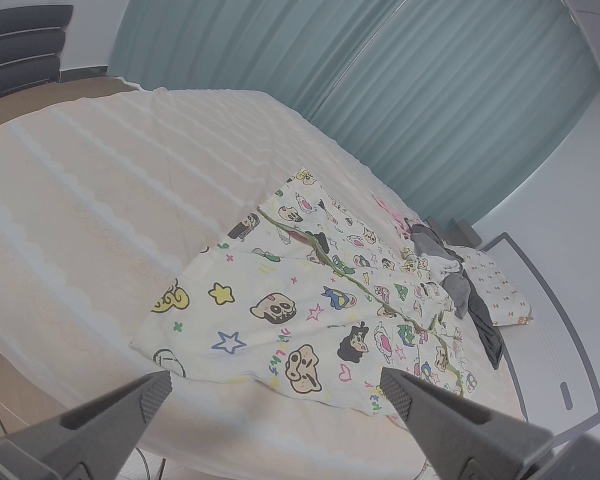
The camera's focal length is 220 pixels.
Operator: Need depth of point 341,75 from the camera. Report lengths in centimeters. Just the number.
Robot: 126.7
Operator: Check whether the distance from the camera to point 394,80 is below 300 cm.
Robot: Yes.
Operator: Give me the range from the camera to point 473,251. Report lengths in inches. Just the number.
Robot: 54.8
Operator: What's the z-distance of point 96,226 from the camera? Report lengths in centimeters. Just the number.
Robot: 14.9
